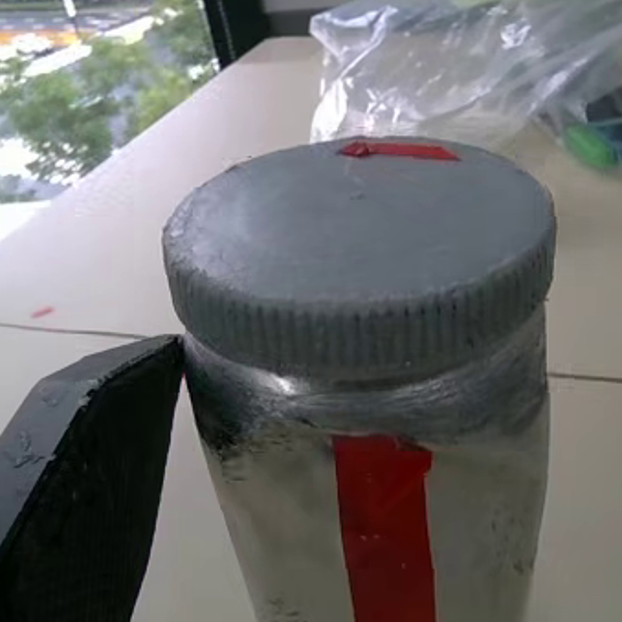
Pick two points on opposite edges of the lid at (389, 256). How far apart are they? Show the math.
True size ~ 4.3 cm
Opposite edges: (166, 265), (553, 251)
Size in the image = sqrt((553 - 166)**2 + (265 - 251)**2) = 387 px
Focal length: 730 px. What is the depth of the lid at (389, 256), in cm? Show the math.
Distance from the camera = focal length * true size / size in the image = 730 * 4.3 / 387 = 8.1 cm
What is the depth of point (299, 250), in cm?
7.9
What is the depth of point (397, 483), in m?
0.077
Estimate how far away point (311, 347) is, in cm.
7.3
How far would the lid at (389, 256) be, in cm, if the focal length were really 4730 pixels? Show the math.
Distance from the camera = focal length * true size / size in the image = 4730 * 4.3 / 387 = 52.6 cm
